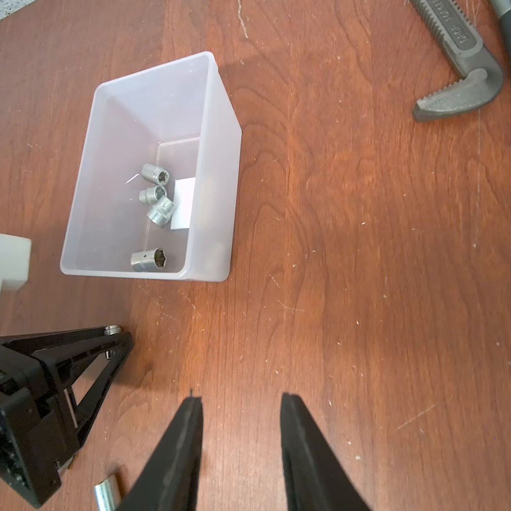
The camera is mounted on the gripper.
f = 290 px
Along the approach axis only, how far from the fingertips to the pipe wrench located at (466, 73) (millimeters)? Answer: 152 millimeters.
From the wrist camera view, is the pipe wrench located at (466, 73) on the gripper's left side? (yes/no) Answer: No
What vertical offset, in the gripper frame, lies between the pipe wrench located at (466, 73) and the gripper's approach axis (millimeters)? Answer: A correction of 101 millimeters up.
